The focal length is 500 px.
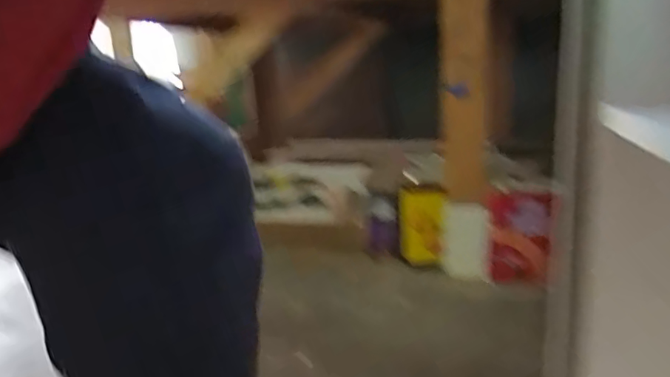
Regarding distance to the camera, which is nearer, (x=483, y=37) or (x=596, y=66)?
(x=596, y=66)

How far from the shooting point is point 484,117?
1218mm

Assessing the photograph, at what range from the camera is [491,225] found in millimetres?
1206

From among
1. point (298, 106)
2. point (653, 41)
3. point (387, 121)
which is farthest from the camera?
point (298, 106)

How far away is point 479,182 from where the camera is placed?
122.8 centimetres

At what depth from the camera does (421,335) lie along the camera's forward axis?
108.7 centimetres

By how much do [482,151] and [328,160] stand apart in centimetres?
53.6

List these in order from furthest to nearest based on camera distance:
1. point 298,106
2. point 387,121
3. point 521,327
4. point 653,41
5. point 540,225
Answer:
point 298,106, point 387,121, point 540,225, point 521,327, point 653,41

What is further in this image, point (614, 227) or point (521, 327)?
point (521, 327)

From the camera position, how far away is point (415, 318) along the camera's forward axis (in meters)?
1.146

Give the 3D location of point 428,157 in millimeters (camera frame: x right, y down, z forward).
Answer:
(296, -99, 1576)

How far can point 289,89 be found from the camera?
7.829 ft

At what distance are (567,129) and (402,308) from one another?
2.643 ft

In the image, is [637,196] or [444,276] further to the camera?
[444,276]

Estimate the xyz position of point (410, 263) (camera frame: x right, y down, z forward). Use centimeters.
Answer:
(19.9, 19.9, 132.3)

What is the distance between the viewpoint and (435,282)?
122.4 centimetres

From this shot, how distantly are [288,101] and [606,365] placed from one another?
2006 mm

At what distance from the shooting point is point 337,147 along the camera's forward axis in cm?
159.4

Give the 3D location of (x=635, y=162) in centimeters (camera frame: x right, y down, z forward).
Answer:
(22.3, -1.9, 37.0)

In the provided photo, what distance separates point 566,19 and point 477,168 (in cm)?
80.1

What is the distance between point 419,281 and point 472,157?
1.114 feet

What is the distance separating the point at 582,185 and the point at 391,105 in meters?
1.471

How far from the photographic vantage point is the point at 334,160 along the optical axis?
1590 mm
